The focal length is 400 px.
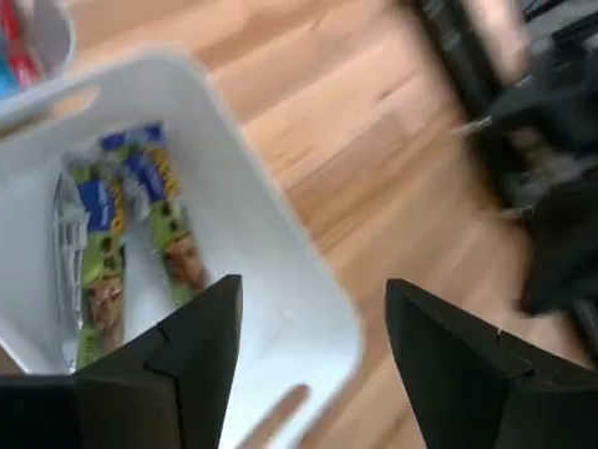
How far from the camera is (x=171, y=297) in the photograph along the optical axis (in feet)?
0.799

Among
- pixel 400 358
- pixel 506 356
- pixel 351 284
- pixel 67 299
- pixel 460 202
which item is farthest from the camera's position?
pixel 460 202

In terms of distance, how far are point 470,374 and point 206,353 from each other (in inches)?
1.75

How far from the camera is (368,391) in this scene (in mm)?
340

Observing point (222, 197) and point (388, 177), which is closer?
point (222, 197)

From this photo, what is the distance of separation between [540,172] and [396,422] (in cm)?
29.3

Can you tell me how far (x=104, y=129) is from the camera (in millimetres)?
229

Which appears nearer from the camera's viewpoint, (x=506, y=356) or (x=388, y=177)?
(x=506, y=356)

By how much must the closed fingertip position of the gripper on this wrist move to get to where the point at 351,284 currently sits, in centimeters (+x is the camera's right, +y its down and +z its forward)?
(3.8, 3.1, 23.6)

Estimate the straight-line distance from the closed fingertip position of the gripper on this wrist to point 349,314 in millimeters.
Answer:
131

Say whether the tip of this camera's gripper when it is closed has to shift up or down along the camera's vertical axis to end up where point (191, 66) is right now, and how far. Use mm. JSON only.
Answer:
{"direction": "up", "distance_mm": 102}

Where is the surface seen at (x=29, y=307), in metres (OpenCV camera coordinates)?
(-0.149, 0.046, 0.215)

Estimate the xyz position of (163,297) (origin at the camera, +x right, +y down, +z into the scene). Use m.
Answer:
(-0.084, 0.045, 0.246)

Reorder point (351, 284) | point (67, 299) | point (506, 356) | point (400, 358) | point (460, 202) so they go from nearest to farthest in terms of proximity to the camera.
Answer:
point (506, 356)
point (400, 358)
point (67, 299)
point (351, 284)
point (460, 202)

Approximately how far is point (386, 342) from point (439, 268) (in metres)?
0.100

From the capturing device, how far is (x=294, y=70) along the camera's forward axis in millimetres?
341

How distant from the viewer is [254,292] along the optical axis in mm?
279

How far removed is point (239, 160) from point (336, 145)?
0.154 m

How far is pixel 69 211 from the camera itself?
0.728ft

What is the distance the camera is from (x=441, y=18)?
45.0 centimetres

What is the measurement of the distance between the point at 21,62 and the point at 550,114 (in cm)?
30.4

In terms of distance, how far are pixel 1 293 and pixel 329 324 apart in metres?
0.180

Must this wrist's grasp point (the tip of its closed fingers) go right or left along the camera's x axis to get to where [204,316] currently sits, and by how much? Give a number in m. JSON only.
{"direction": "left", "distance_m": 0.025}

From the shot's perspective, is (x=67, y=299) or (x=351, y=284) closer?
(x=67, y=299)

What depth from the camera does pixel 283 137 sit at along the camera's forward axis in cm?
32.6

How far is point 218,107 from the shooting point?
0.688 ft

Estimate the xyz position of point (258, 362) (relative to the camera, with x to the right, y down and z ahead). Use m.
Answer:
(-0.027, 0.091, 0.265)
